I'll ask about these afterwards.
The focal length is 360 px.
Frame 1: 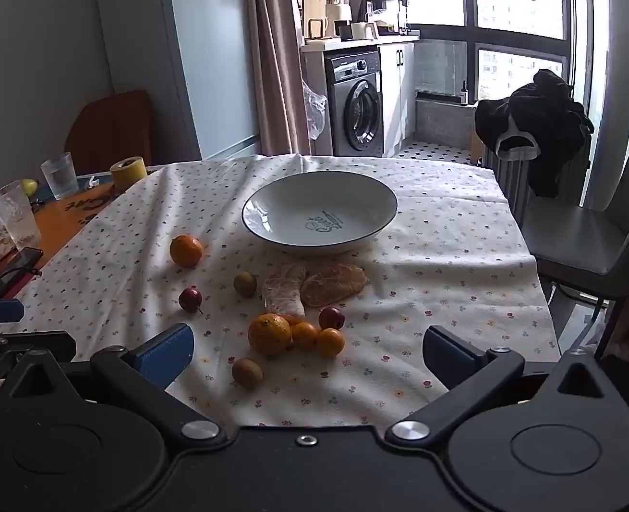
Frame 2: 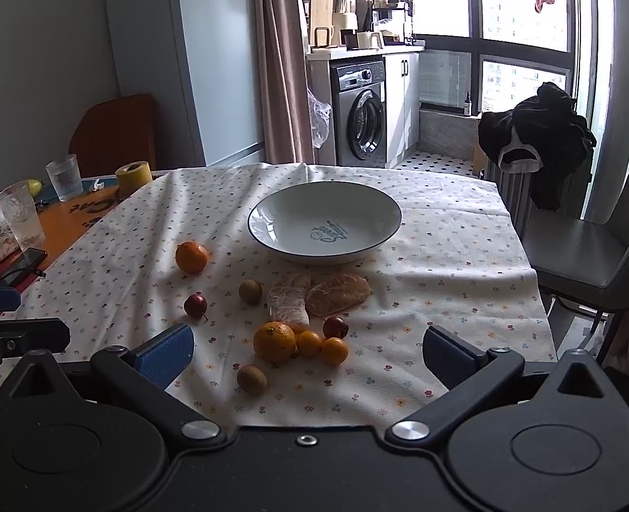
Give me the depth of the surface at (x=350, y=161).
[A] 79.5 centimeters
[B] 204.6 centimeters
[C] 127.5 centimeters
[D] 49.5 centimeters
[B]
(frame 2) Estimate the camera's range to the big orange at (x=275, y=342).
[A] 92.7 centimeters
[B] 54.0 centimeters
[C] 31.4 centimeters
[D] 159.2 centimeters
[C]
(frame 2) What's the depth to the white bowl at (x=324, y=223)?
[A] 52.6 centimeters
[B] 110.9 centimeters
[A]
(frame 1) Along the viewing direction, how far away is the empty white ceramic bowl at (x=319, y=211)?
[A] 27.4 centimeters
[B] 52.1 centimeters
[B]
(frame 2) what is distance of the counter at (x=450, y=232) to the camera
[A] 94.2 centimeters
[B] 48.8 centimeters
[B]
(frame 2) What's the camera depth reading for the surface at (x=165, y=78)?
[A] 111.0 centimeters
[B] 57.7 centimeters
[A]
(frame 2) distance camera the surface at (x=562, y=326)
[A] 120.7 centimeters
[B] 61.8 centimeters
[A]
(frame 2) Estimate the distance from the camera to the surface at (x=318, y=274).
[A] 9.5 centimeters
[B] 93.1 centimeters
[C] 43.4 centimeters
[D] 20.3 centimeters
[C]
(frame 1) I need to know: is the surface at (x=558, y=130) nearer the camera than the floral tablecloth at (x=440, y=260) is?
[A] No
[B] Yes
[A]
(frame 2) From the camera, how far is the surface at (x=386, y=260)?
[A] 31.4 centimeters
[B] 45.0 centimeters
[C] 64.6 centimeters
[B]
